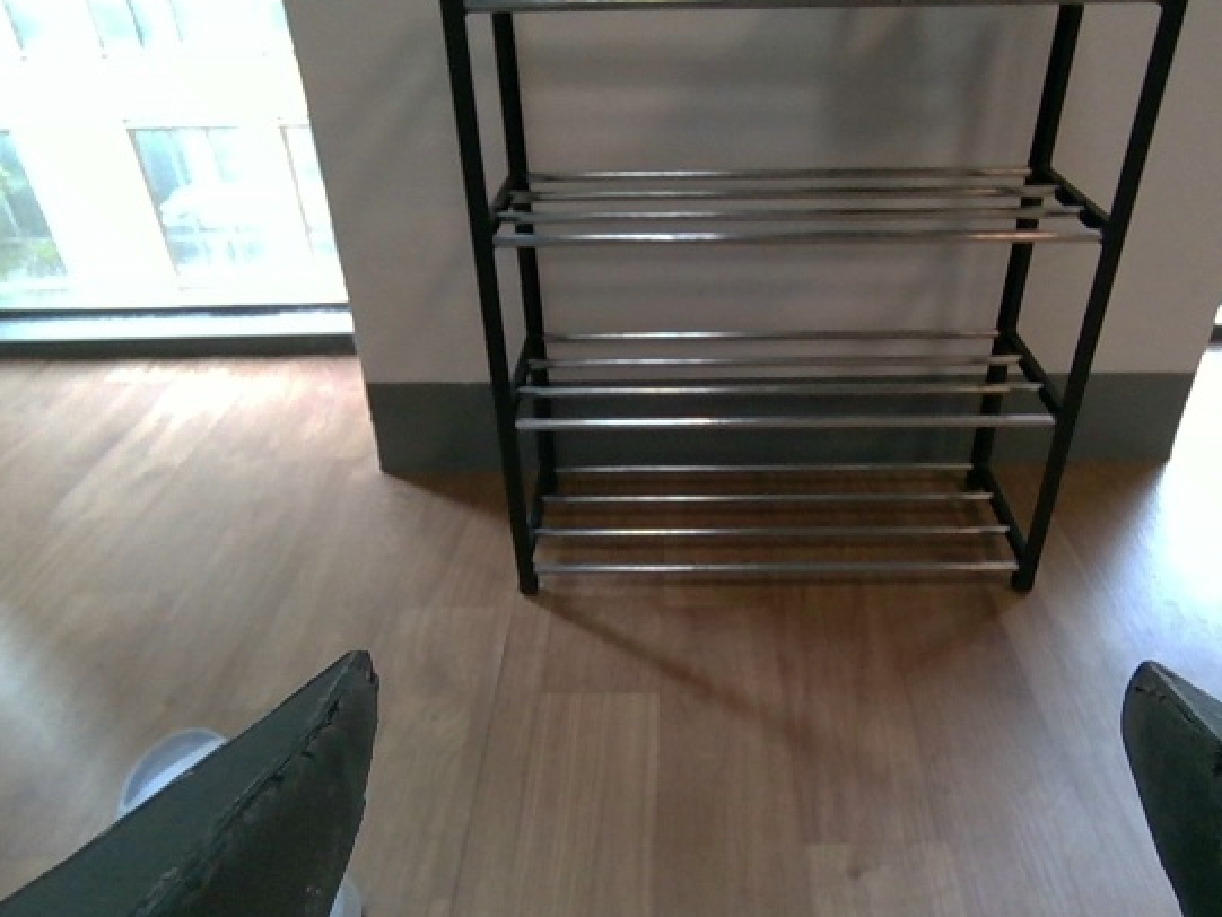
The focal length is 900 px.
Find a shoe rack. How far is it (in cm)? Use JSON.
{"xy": [685, 504], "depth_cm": 102.0}
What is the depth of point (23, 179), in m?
1.306
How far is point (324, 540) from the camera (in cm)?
96.0
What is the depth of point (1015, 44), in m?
0.783
